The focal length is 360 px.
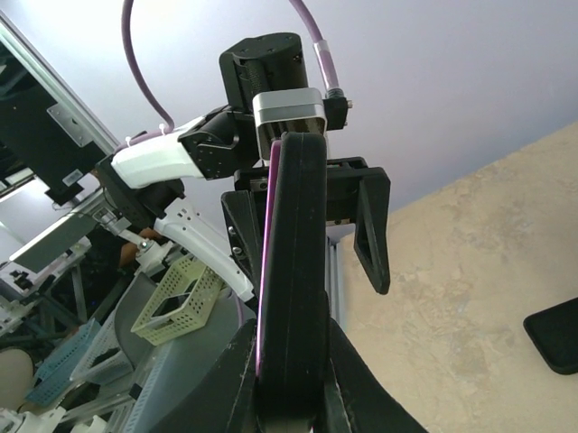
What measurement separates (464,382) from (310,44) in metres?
0.615

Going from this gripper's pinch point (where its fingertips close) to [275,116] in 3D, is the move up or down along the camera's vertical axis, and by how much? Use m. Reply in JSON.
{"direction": "up", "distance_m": 0.090}

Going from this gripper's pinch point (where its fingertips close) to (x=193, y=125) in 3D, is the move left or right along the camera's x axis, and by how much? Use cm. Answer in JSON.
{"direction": "left", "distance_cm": 10.9}

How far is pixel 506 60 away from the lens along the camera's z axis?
0.668m

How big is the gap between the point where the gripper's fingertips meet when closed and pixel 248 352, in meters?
0.026

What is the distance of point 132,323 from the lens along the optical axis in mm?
1014

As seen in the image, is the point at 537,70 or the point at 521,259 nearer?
the point at 521,259

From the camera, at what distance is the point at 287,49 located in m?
0.272

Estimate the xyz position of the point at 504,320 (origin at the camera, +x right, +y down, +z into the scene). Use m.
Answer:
(0.275, 0.136, 0.448)

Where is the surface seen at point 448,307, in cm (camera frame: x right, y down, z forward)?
(23.2, 13.5, 51.4)

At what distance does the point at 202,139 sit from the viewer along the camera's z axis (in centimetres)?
35.5

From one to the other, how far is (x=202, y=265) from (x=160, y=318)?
273 mm

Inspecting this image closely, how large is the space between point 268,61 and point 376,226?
0.493ft

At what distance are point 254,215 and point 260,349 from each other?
16.7 cm

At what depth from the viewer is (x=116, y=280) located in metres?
3.668

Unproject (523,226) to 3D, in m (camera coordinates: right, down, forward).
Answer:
(0.365, 0.019, 0.546)

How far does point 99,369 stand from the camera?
1106 mm

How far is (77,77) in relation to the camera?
0.750 metres

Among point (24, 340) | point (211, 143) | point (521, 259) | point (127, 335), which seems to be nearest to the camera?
point (211, 143)

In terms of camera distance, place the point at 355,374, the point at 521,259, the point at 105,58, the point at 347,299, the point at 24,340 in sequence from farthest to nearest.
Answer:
the point at 24,340, the point at 105,58, the point at 347,299, the point at 521,259, the point at 355,374

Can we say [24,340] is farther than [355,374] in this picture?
Yes

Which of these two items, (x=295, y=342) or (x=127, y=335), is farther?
(x=127, y=335)

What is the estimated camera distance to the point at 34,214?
139.83 inches

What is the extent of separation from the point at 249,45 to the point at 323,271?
0.273 meters

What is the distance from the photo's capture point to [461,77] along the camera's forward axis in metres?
0.689

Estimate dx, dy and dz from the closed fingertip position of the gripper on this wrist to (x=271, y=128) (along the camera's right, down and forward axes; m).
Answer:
(-0.011, -0.084, 0.113)

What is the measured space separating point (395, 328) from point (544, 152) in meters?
0.442
